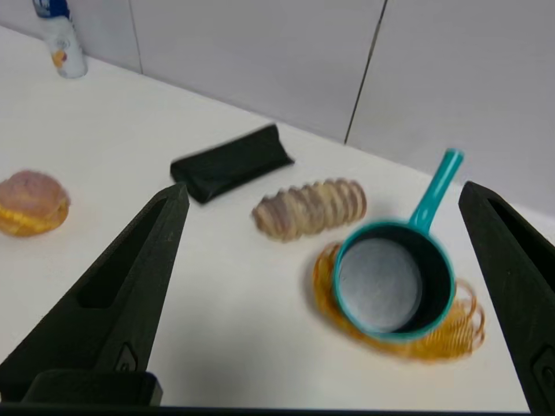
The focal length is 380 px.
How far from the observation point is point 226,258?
1.500 ft

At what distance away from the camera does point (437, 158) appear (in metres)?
0.57

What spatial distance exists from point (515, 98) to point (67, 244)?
0.58 metres

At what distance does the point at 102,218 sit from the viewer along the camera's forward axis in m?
0.48

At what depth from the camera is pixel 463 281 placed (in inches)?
18.50

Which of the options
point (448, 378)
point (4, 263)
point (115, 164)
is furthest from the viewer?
point (115, 164)

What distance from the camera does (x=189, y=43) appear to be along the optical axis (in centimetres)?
63.1

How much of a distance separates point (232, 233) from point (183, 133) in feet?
0.72

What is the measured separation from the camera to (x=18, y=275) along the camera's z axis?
41.9 cm

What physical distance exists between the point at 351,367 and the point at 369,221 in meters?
0.21

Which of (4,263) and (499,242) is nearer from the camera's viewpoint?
(499,242)

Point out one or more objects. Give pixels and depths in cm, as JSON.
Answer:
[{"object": "black folded pouch", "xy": [232, 162], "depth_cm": 52.9}, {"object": "striped bread roll", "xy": [310, 207], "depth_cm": 47.0}, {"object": "yellow wicker basket", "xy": [455, 335], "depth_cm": 37.0}, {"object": "grey panelled wall", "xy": [484, 86], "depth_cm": 47.4}, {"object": "teal saucepan", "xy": [391, 286], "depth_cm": 38.5}, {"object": "cream-filled bun", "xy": [28, 203], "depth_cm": 42.5}]

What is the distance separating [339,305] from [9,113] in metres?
0.59

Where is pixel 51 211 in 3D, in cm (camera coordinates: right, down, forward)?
(-26.1, 0.4, 44.1)

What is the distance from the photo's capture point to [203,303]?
415 mm

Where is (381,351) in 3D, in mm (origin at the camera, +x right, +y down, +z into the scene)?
(111, 153, 393)

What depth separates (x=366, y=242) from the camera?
1.309 feet

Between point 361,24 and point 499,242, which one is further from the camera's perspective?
point 361,24
